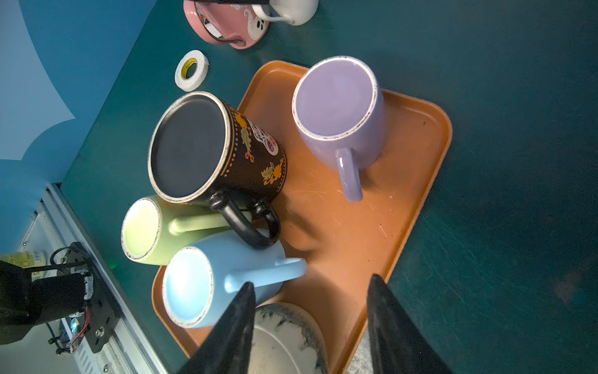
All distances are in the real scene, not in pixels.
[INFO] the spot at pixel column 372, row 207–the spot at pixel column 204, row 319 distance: 18.5 centimetres.
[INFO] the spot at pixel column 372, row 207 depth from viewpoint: 23.2 centimetres.
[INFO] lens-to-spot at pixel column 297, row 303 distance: 24.1 centimetres.
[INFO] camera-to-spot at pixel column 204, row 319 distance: 16.5 centimetres.
